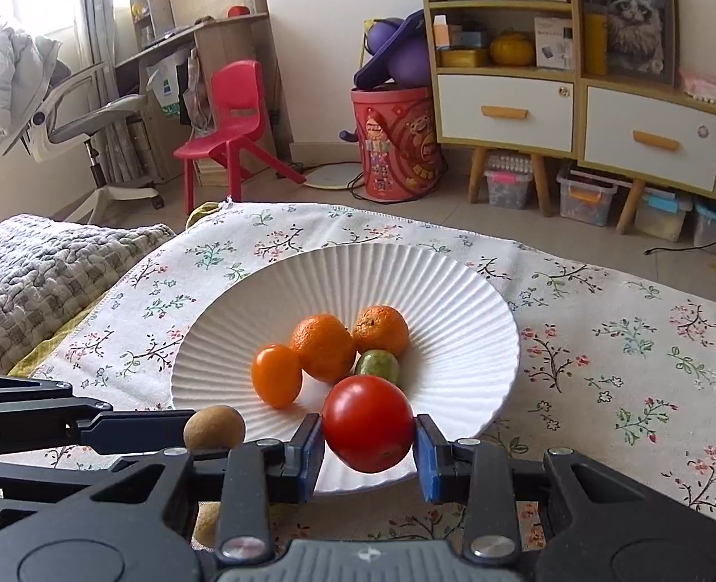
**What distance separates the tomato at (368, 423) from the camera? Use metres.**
It's 0.130 m away.

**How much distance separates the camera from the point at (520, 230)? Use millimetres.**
1066 mm or so.

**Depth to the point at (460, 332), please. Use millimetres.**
Roughly 259 mm from the viewpoint.

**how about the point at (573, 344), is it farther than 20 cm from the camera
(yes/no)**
yes

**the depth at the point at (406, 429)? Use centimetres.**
Somewhere near 13.2 cm.

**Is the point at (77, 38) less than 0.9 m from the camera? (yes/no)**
no

